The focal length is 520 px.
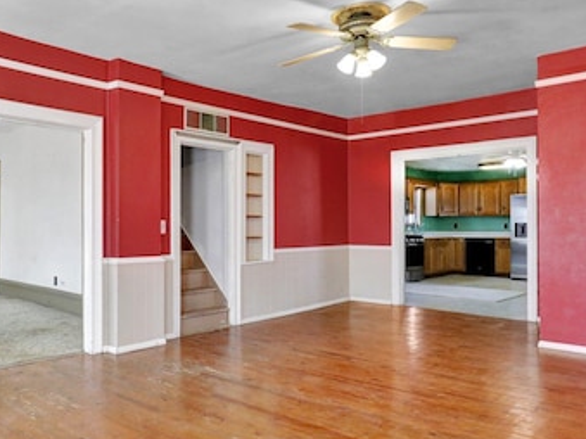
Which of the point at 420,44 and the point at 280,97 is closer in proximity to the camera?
the point at 420,44

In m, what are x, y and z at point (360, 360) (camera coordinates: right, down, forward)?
(0.57, 1.25, 4.73)

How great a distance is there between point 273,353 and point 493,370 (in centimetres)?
185

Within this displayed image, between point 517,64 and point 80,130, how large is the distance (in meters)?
4.39

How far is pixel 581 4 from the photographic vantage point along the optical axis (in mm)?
4119

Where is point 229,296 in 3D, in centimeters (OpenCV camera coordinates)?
(-80, 94, 629)

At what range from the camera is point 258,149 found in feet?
21.8

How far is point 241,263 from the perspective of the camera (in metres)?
6.33

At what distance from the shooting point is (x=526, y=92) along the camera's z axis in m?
6.65

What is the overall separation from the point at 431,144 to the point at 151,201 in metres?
4.11

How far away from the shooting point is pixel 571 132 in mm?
5173

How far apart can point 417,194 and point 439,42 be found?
351 inches

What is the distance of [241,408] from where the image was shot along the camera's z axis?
3.39m

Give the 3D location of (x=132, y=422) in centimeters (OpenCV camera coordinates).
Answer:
(-98, 123, 308)

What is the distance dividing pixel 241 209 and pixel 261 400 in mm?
3100

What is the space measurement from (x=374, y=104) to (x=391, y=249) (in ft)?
6.80

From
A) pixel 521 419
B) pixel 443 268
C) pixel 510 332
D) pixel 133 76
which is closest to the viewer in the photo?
pixel 521 419

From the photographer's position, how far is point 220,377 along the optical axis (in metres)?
4.07

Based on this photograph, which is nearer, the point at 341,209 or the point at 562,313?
the point at 562,313

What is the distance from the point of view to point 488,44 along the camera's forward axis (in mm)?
4907

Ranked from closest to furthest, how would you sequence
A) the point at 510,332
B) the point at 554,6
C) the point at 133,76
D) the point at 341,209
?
the point at 554,6, the point at 133,76, the point at 510,332, the point at 341,209

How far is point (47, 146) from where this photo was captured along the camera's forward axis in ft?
23.7

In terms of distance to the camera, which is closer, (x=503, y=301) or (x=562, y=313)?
(x=562, y=313)
